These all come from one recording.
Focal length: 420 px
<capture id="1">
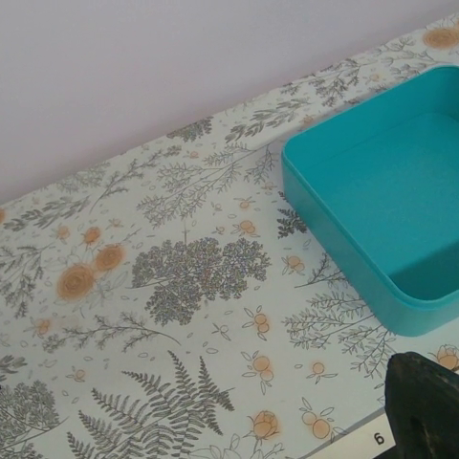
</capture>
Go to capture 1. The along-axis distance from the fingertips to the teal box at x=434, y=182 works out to 0.286 m.
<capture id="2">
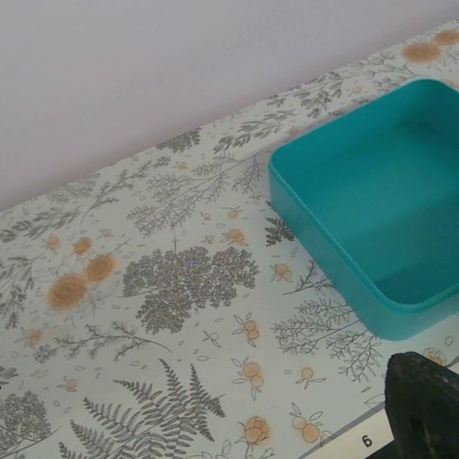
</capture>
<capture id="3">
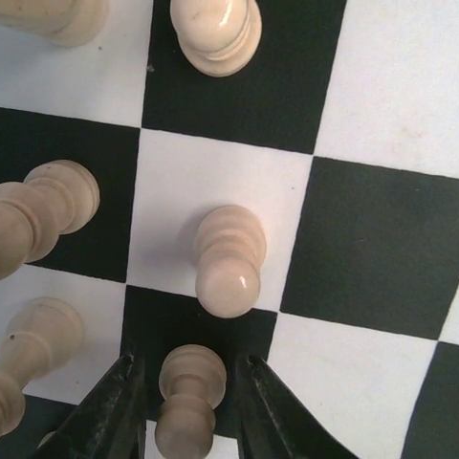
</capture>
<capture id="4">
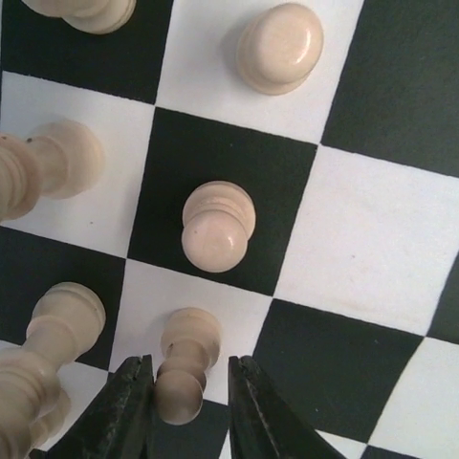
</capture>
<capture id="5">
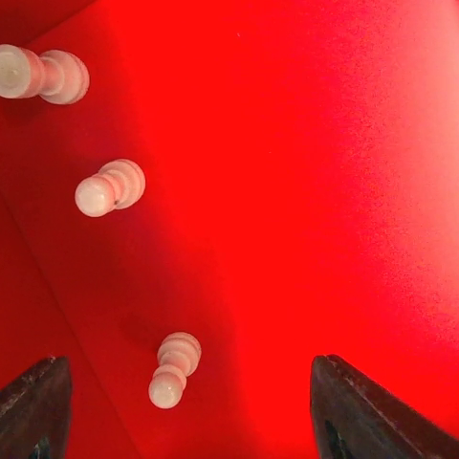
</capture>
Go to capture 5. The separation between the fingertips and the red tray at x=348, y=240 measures 0.068 m.
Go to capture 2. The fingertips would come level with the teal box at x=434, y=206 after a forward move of 0.276 m.
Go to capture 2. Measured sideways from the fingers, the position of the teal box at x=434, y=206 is 0.223 m right.
